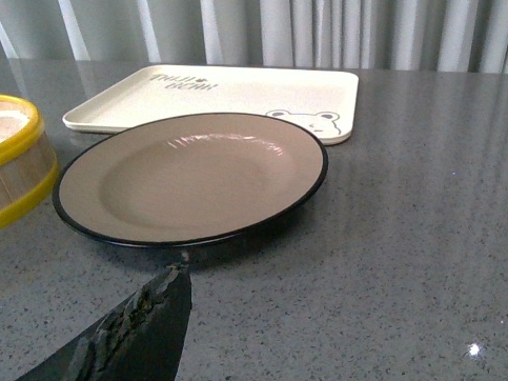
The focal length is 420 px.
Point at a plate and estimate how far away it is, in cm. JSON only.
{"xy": [187, 180], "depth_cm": 39.2}
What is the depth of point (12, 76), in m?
0.750
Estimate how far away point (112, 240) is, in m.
0.274
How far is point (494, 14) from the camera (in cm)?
73.0
